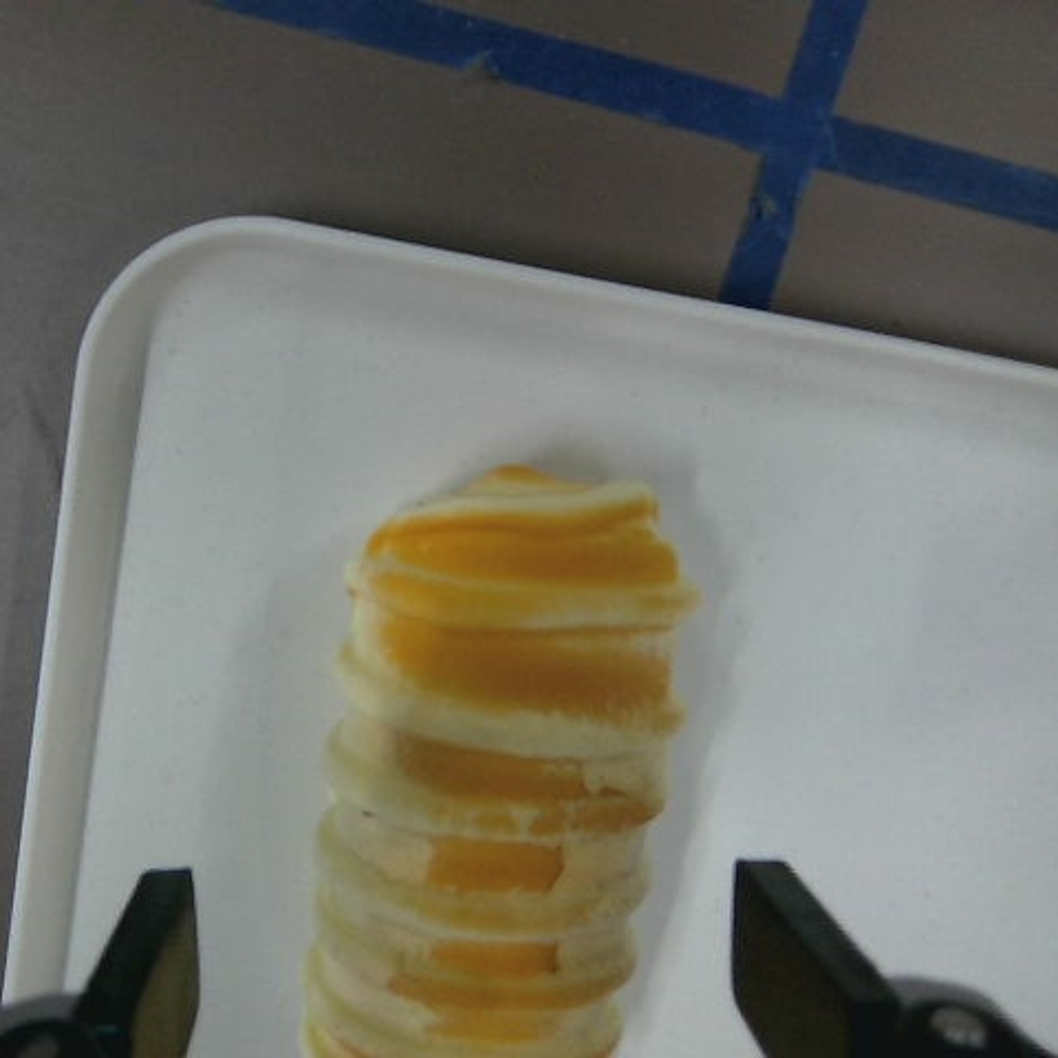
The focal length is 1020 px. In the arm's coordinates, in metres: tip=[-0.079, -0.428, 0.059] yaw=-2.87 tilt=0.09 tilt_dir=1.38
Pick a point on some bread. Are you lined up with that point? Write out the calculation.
Bread: at (505, 728)
Going straight down, the gripper lands at: (457, 847)
Offset right in the picture ≈ 0.008 m
Offset up in the picture ≈ 0.023 m
Picture right, in the arm's axes = (cos(yaw), sin(yaw)) = (cos(-2.87), sin(-2.87)) = (-0.963, -0.268)
Picture up, in the arm's axes = (-sin(yaw), cos(yaw)) = (0.268, -0.963)
Move = offset right · picture right + offset up · picture up = 0.008 · (-0.963, -0.268) + 0.023 · (0.268, -0.963) = (-0.002, -0.024) m
Goal = tip + move = (-0.079, -0.428) + (-0.002, -0.024) = (-0.081, -0.452) m
Distance to move = √((-0.002)² + (-0.024)²) = 0.024 m
Lined up (within 0.02 m)? 0.024 ≥ 0.02, so no
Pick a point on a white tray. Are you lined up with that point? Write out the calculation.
White tray: at (909, 660)
Going straight down, the gripper lands at: (457, 847)
Offset right in the picture ≈ 0.095 m
Offset up in the picture ≈ 0.020 m
Picture right, in the arm's axes = (cos(yaw), sin(yaw)) = (cos(-2.87), sin(-2.87)) = (-0.963, -0.268)
Picture up, in the arm's axes = (-sin(yaw), cos(yaw)) = (0.268, -0.963)
Move = offset right · picture right + offset up · picture up = 0.095 · (-0.963, -0.268) + 0.020 · (0.268, -0.963) = (-0.086, -0.045) m
Goal = tip + move = (-0.079, -0.428) + (-0.086, -0.045) = (-0.165, -0.473) m
Distance to move = √((-0.086)² + (-0.045)²) = 0.097 m
Lined up (within 0.02 m)? 0.097 ≥ 0.02, so no
